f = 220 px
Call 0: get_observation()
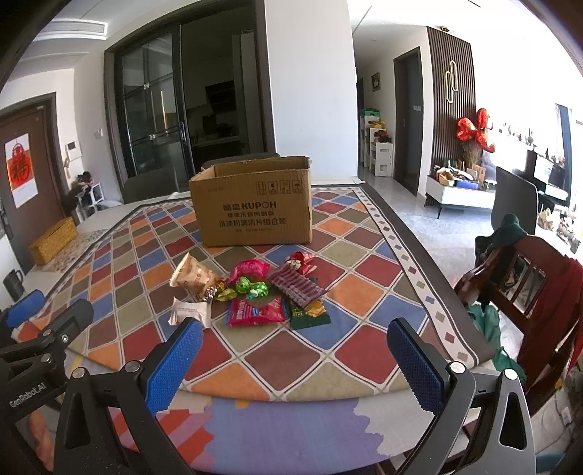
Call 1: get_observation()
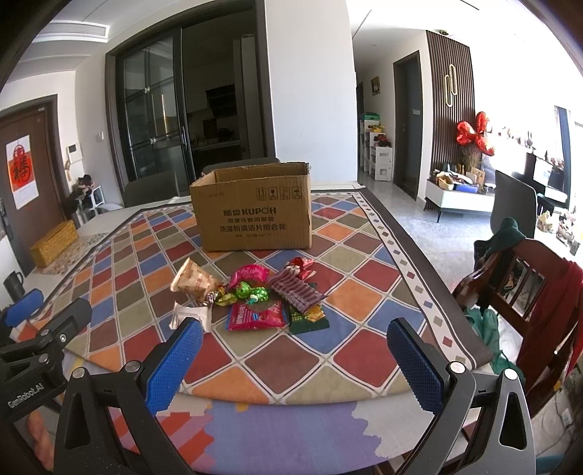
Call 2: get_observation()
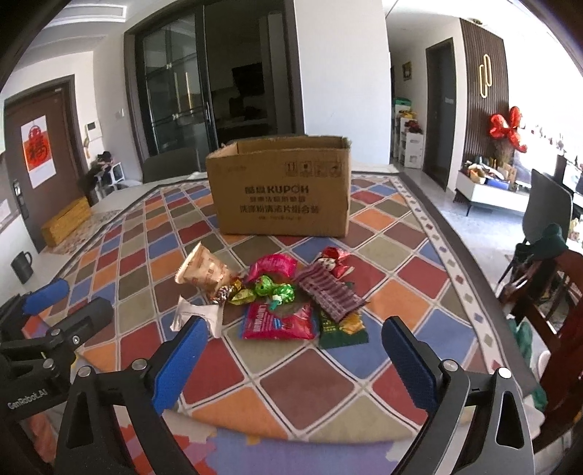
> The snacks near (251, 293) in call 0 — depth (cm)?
30.1
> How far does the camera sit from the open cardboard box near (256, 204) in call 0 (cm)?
39.9
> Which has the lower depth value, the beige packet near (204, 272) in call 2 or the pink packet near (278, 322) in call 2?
pink packet
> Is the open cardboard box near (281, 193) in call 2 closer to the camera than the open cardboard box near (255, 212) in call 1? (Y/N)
Y
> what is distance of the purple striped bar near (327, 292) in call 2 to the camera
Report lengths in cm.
25.5
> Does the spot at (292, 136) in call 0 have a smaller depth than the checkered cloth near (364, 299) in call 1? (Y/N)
N
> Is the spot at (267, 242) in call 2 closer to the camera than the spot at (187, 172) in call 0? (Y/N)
Y
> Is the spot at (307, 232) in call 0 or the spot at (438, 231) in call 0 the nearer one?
spot at (307, 232) in call 0
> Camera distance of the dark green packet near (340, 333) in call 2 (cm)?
22.3
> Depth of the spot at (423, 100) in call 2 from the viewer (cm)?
247.9
